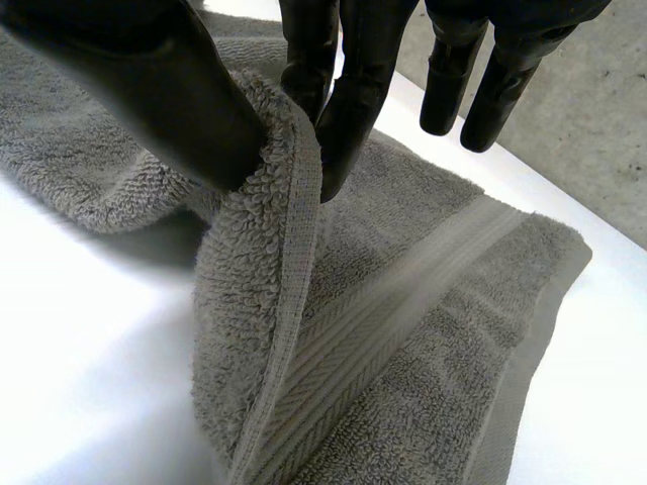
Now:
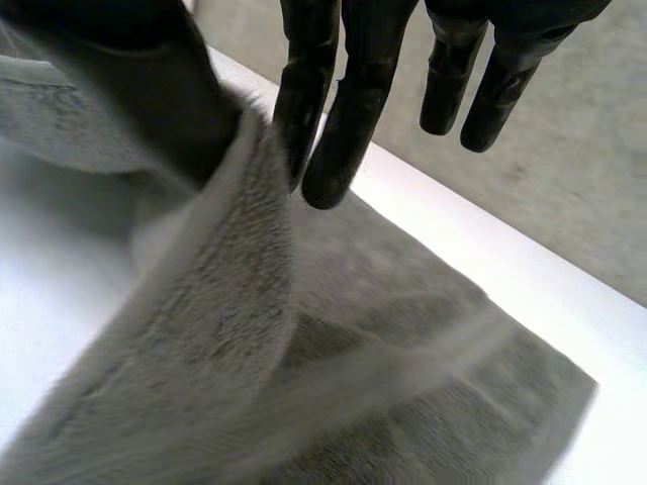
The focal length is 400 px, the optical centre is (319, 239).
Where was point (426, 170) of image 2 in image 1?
[525, 158]
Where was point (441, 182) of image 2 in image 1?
[540, 173]
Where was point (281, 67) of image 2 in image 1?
hidden
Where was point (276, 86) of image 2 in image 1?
hidden
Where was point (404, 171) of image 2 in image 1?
[504, 156]
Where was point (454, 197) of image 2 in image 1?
[555, 190]
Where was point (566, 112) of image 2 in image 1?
out of view
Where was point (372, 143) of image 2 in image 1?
hidden
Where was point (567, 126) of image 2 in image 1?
out of view
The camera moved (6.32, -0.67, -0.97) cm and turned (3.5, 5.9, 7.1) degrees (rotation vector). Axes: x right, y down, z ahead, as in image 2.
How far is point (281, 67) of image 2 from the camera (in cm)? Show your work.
Same point in image 1: hidden, so can't triangulate
Depth by eye ~ 80.2 cm
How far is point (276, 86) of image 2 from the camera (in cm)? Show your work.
Same point in image 1: hidden, so can't triangulate
Depth by eye ~ 81.3 cm
